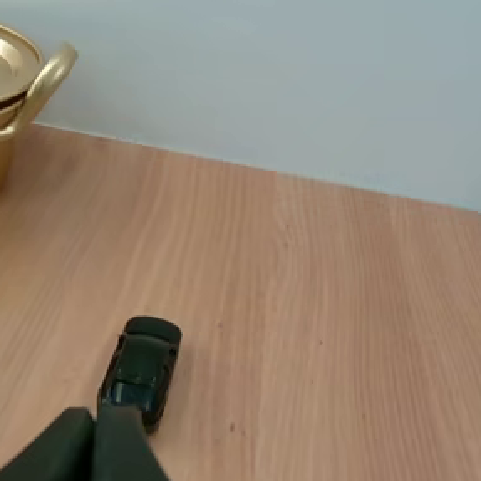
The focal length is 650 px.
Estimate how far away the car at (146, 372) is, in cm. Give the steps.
True span ≈ 2.7 cm
Edges: (110, 360), (170, 381)
Apparent span = √((170 − 110)² + (381 − 360)²) = 64 px
Depth = focal length × true span ÷ apparent span = 650 × 2.7 ÷ 64 = 27.4 cm
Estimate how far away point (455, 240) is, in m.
0.44
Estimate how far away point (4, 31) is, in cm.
41.7
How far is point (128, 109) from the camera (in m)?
0.48
